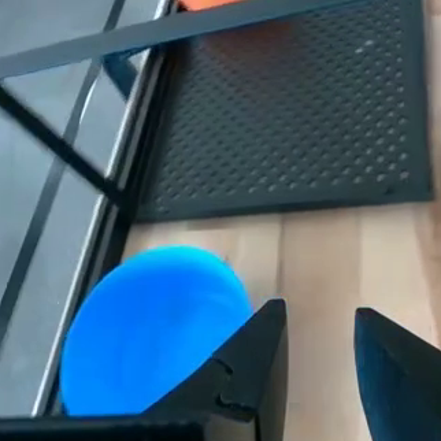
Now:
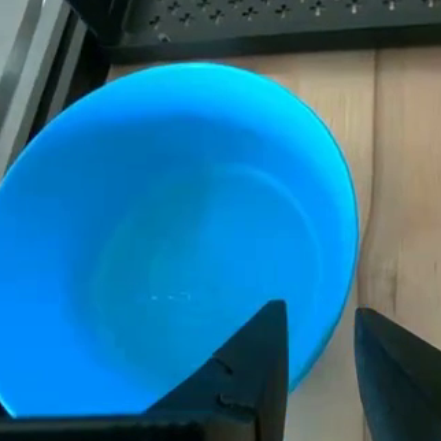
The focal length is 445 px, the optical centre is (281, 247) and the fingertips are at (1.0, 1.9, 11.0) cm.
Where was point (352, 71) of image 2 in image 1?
[268, 227]
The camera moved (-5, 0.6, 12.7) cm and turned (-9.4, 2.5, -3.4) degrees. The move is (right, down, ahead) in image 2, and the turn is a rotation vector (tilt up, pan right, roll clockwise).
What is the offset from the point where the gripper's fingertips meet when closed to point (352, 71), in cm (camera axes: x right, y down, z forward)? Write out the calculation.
Same point in image 1: (268, 227)
Lens distortion: small
With the camera's turn undone = (268, 227) rotated by (9.4, -2.5, 3.4) degrees = (251, 151)
Parallax in x = 251 - 352 = -101 px
Pixels from centre = 251 - 281 = -30 px
Depth = (focal length * move right - pixels from centre * move ahead) / parallax = (445 * (-5) - (-30) * 12.7) / (-101) = (-2225 - (-381)) / (-101) = -1844 / (-101) = 18.3 cm
Right of the camera = (x - centre x) * depth / focal length = (352 - 281) * 18.3 / 445 = 2.9 cm
Down from the camera = (y - centre y) * depth / focal length = (71 - 247) * 18.3 / 445 = -7.2 cm
Offset = (right, down, depth) - fingertips = (2.9, -7.2, 18.3) - (1.0, 1.9, 11.0) = (1.9, -9.1, 7.3) cm
Between the fingers? no
